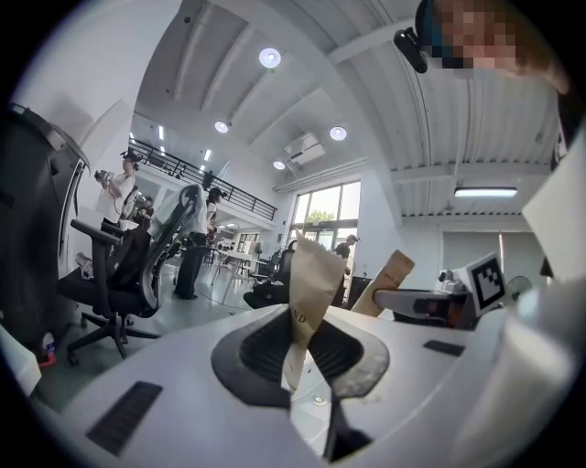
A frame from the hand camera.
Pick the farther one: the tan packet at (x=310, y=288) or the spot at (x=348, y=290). spot at (x=348, y=290)
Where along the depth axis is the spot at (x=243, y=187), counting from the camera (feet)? 19.0
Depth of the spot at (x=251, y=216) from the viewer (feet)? 19.3
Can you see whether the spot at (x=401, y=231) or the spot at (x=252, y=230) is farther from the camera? spot at (x=252, y=230)
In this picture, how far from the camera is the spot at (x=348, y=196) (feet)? 15.7
